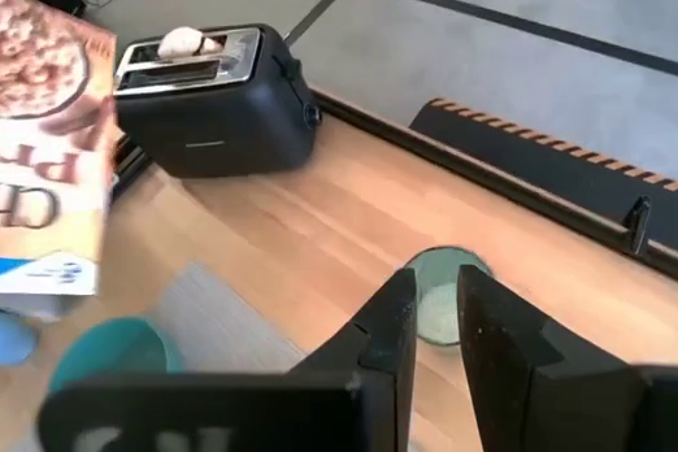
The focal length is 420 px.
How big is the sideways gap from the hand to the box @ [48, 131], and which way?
left by 309mm

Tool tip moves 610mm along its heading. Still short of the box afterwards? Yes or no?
no

